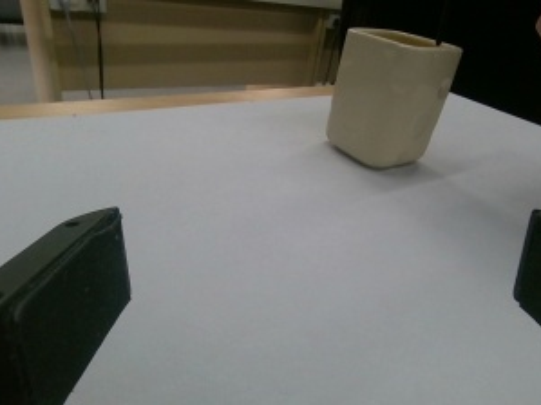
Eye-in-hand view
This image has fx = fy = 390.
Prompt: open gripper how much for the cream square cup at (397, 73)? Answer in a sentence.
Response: The real-world width of the cream square cup at (397, 73) is close to 10 cm.

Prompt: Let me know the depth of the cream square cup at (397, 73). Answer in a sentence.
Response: Seen from the camera, the cream square cup at (397, 73) lies at a depth of 31 cm.

